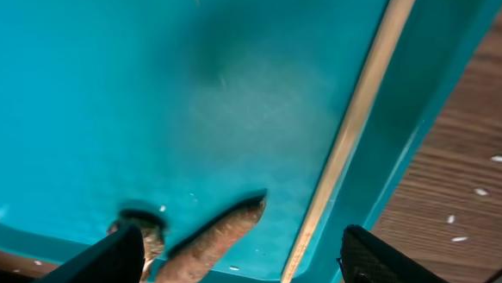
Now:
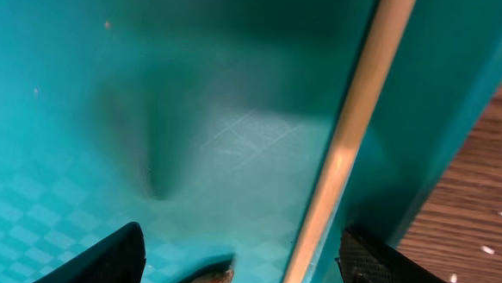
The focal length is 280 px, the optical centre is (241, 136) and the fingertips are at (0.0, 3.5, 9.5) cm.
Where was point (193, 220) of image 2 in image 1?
[232, 155]
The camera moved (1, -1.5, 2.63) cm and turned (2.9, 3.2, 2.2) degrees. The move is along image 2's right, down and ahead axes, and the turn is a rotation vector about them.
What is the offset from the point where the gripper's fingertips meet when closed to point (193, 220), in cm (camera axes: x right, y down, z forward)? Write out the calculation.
Same point in image 1: (232, 155)
Lens distortion: small
With the camera's turn undone = (232, 155) rotated by (-2.9, -3.2, -2.2) degrees = (217, 170)
Shift in y = 170 − 220 = -50 px
Pixels from centre = 170 − 136 = 34 px
Depth = (focal length × move down − pixels from centre × move ahead) ÷ shift = (280 × (-1.5) − 34 × 2.63) ÷ (-50) = (-420 − 89.42) ÷ (-50) = -509.42 ÷ (-50) = 10.2 cm
Right of the camera = (x − centre x) × depth ÷ focal length = (193 − 241) × 10.2 ÷ 280 = -1.7 cm
Down from the camera = (y − centre y) × depth ÷ focal length = (220 − 136) × 10.2 ÷ 280 = 3.1 cm
From the fingertips = (right, down, depth) − fingertips = (-1.7, 3.1, 10.2) − (0.0, 3.5, 9.5) = (-1.7, -0.4, 0.7) cm
Is that point where the fingertips would close? maybe
